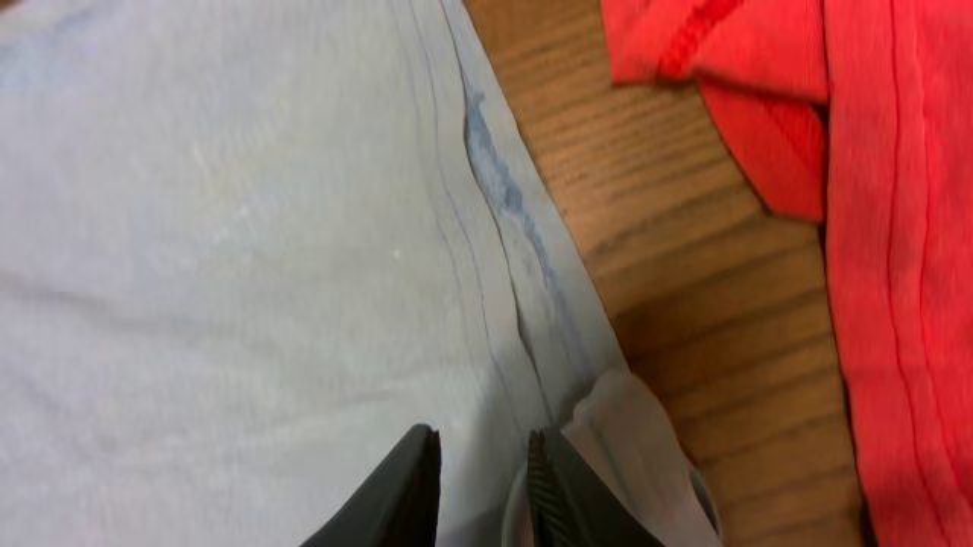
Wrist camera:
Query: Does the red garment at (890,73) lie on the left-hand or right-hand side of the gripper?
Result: That's right.
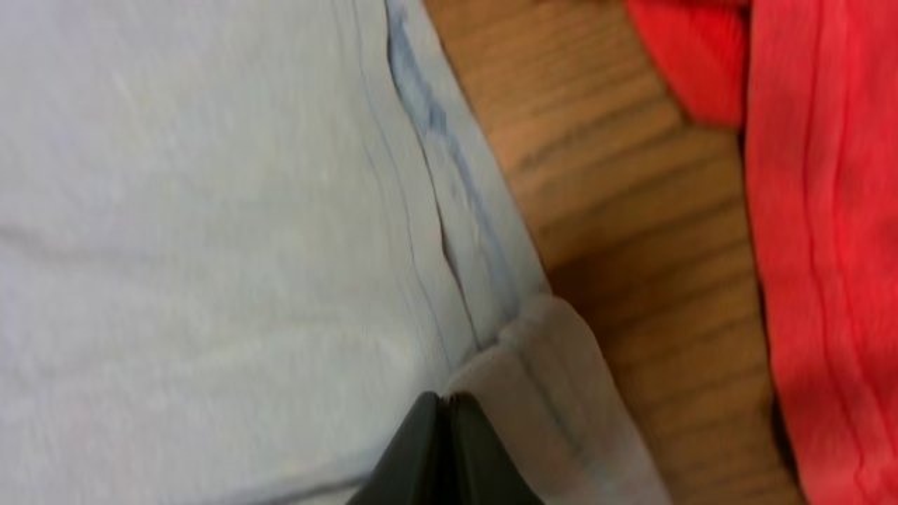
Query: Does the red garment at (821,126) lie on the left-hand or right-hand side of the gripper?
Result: That's right.
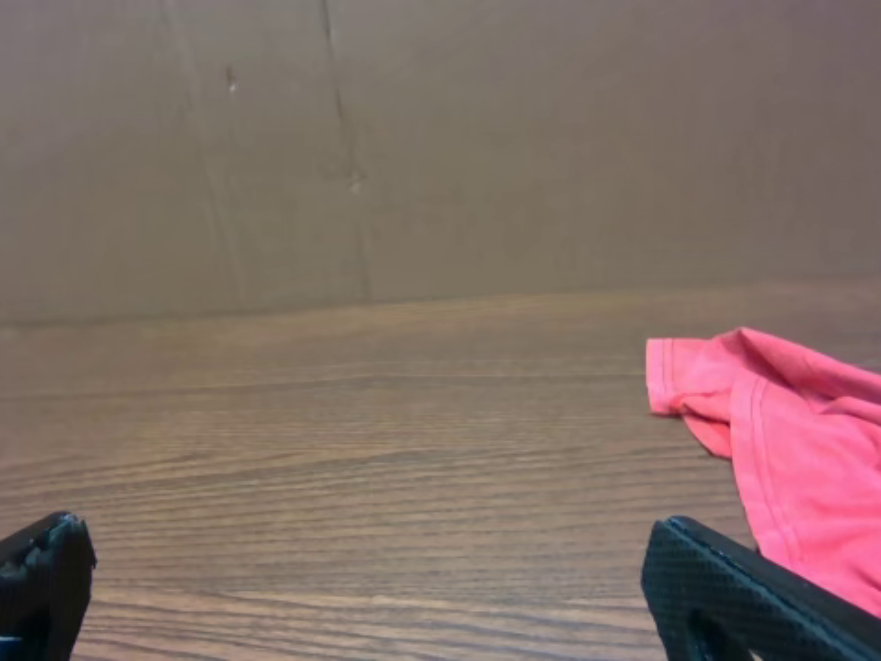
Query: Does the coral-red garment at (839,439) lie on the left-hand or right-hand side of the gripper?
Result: That's right.
